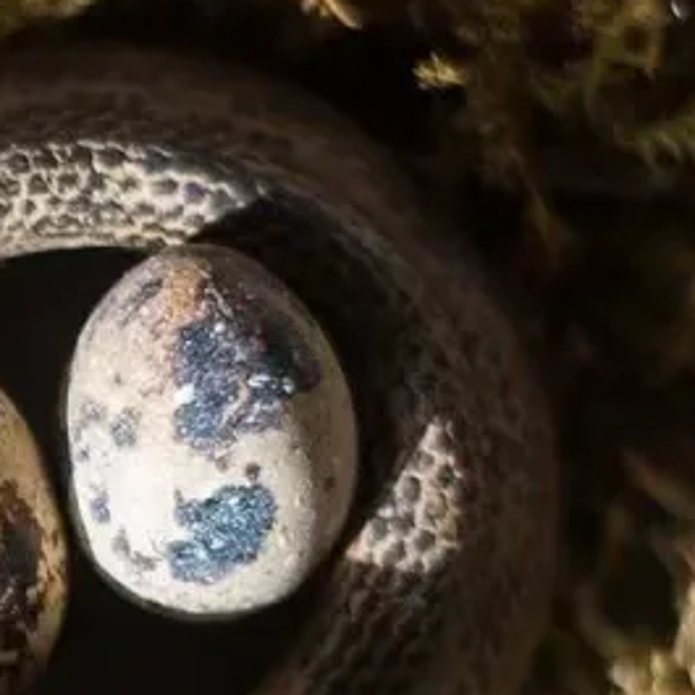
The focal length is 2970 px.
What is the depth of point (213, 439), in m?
0.255
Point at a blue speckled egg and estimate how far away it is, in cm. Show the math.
Pixel: (208, 436)
Endpoints: (192, 247), (221, 617)
Size in the image = sqrt((221 - 192)^2 + (617 - 247)^2) = 371 px
Actual size ≈ 3.2 cm
Distance from the camera = focal length * actual size / size in the image = 2970 * 3.2 / 371 = 25.6 cm
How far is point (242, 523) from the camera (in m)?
0.258
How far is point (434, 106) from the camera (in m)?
0.296
